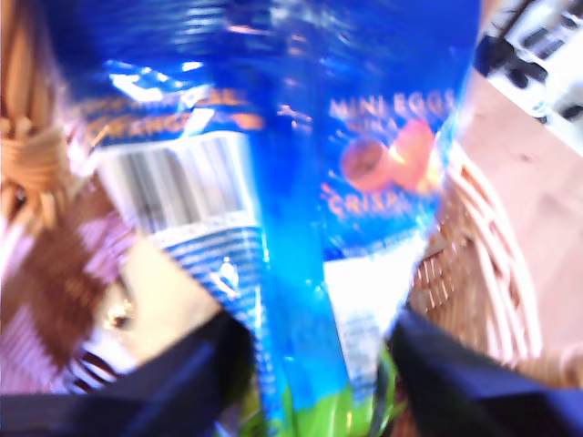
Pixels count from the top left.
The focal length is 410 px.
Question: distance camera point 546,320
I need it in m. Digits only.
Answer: 0.294

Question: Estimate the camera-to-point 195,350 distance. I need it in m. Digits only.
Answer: 0.098

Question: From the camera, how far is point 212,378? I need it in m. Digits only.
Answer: 0.101

